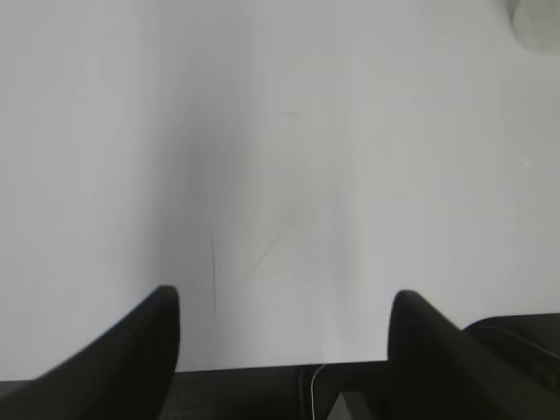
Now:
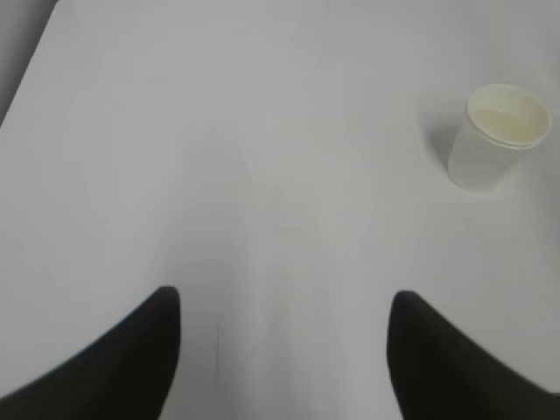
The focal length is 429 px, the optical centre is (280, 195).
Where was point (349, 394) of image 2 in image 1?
[362, 318]
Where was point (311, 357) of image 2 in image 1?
[320, 278]
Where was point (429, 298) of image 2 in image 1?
[464, 209]
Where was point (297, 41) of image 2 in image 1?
out of view
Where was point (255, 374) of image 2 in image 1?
[259, 297]
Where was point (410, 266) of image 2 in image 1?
[446, 167]
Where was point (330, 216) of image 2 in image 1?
[350, 99]
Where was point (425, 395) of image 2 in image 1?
on the gripper
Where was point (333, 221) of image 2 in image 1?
[354, 107]
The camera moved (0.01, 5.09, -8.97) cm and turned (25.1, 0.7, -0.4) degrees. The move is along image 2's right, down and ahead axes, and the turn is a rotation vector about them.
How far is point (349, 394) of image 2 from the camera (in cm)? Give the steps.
Same point in image 1: (362, 318)
Lens distortion: small
Corrected for the turn = (362, 318) rotated by (-25.1, -0.7, 0.4) degrees = (376, 569)
Parallax in y = 569 − 394 = 175 px
Pixels from centre = 569 − 195 = 374 px
Depth = (focal length × move down − pixels from centre × move ahead) ÷ parallax = (429 × 5.09 − 374 × (-8.97)) ÷ 175 = (2183.61 − (-3354.78)) ÷ 175 = 5538.39 ÷ 175 = 31.6 cm
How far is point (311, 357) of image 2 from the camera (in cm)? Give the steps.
Same point in image 1: (320, 278)
Lens distortion: small
Corrected for the turn = (320, 278) rotated by (-25.1, -0.7, 0.4) degrees = (321, 507)
Parallax in y = 507 − 357 = 150 px
Pixels from centre = 507 − 195 = 312 px
Depth = (focal length × move down − pixels from centre × move ahead) ÷ parallax = (429 × 5.09 − 312 × (-8.97)) ÷ 150 = (2183.61 − (-2798.64)) ÷ 150 = 4982.25 ÷ 150 = 33.2 cm
